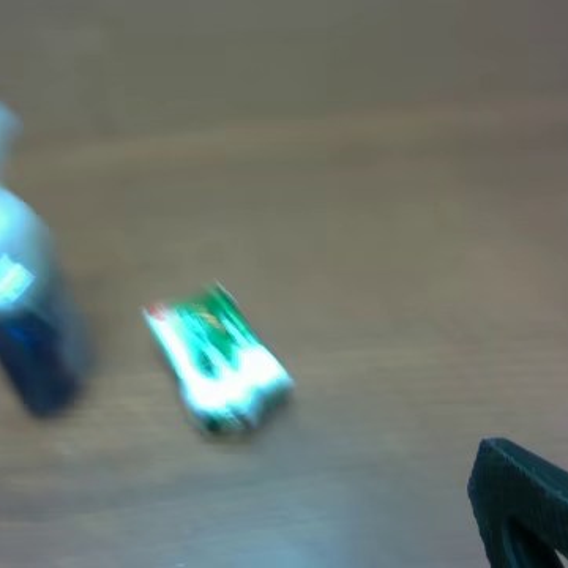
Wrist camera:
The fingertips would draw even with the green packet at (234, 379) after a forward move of 6 in.
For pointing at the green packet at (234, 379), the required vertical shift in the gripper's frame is down.
